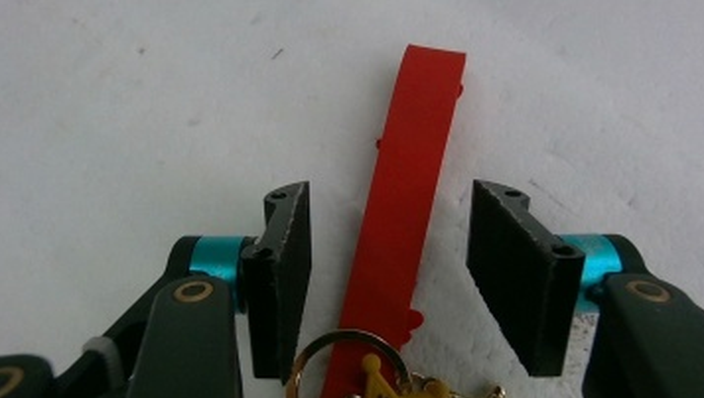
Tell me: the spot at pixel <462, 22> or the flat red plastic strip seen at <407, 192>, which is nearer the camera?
the flat red plastic strip seen at <407, 192>

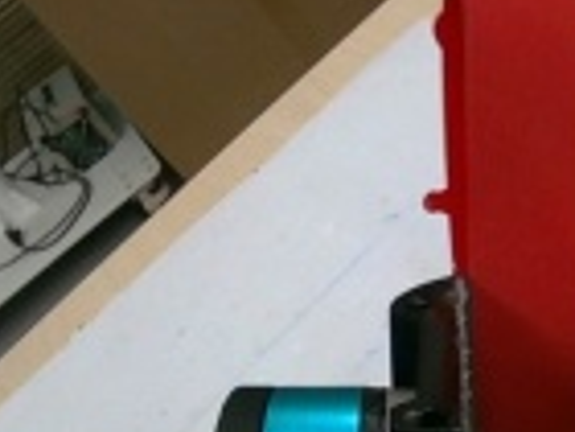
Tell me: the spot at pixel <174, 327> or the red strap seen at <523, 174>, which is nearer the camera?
the red strap seen at <523, 174>

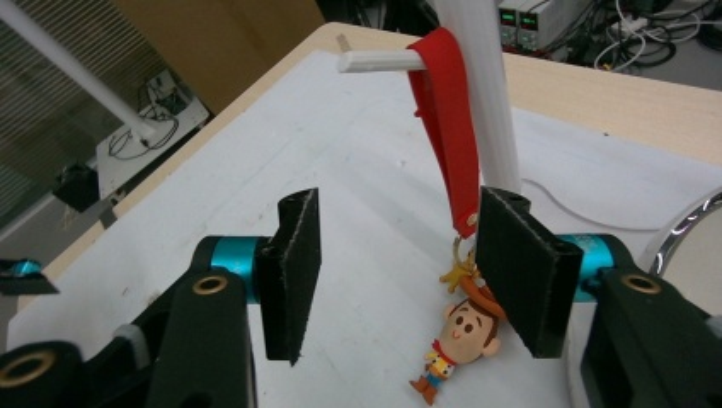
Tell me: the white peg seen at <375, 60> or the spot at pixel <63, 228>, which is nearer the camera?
the white peg seen at <375, 60>

